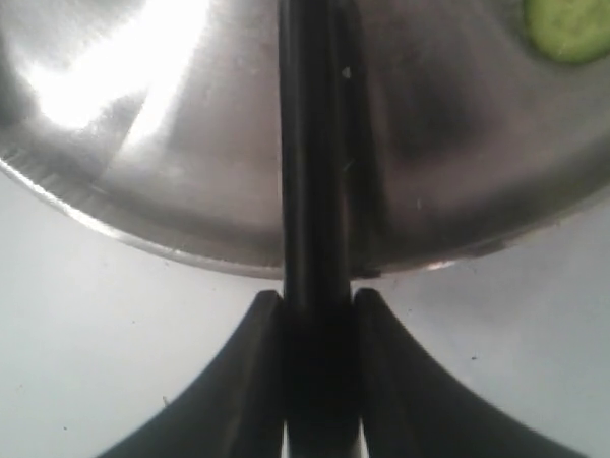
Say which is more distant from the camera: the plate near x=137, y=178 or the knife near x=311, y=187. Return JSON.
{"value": "plate"}
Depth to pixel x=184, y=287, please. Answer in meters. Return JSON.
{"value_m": 0.172}
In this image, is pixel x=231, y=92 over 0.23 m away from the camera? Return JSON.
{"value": false}
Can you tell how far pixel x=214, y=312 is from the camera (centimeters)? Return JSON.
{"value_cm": 17.2}
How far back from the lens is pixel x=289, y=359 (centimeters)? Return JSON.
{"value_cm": 9.1}
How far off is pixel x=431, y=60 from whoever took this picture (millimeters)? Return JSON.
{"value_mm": 130}
